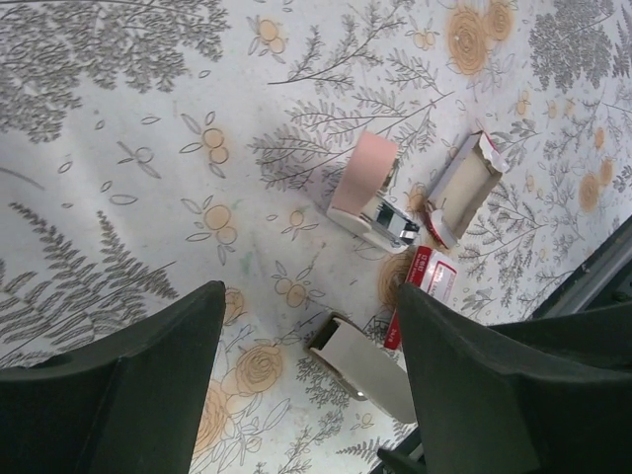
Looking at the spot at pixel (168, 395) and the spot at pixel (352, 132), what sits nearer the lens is the spot at pixel (168, 395).
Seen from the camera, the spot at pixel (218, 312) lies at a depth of 14.2 cm.
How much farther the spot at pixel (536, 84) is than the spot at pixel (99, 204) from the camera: 15.7 cm.
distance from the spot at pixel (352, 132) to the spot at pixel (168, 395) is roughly 16.9 cm
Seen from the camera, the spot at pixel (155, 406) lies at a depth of 8.8 cm.
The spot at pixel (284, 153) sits 19.8 cm from the camera.
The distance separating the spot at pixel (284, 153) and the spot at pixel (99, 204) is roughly 8.9 cm.
